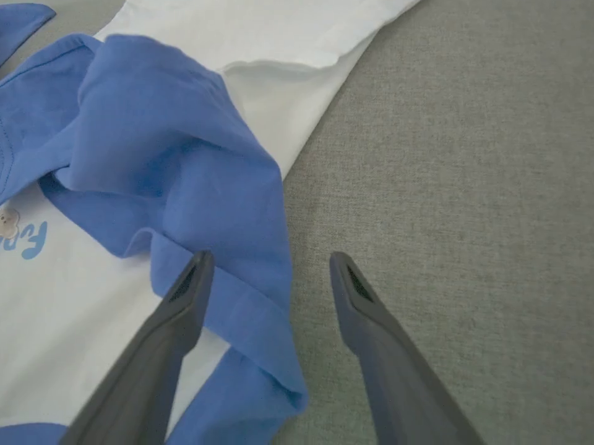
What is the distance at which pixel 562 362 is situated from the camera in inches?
4.87

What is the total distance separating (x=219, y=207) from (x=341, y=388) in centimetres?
8.9

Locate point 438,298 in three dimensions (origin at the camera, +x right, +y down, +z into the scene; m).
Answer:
(0.060, 0.033, 0.136)

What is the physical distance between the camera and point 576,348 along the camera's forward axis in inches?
4.93

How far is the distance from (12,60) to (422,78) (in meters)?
0.362

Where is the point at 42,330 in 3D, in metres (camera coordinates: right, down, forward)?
(-0.126, 0.054, 0.139)

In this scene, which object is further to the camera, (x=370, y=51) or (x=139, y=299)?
(x=370, y=51)

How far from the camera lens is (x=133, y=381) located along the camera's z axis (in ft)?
0.194

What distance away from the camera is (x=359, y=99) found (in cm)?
18.5

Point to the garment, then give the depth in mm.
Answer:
[241,206], 124 mm

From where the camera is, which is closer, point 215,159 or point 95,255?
point 215,159

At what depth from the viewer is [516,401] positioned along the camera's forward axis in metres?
0.120

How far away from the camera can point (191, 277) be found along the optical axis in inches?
3.49

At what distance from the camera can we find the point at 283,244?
129mm

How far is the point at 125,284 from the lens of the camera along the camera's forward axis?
0.143 m

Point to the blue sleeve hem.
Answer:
(249, 321)

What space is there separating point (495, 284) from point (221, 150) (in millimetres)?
130

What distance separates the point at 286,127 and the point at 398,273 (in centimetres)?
10.0

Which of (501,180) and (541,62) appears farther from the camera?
(541,62)
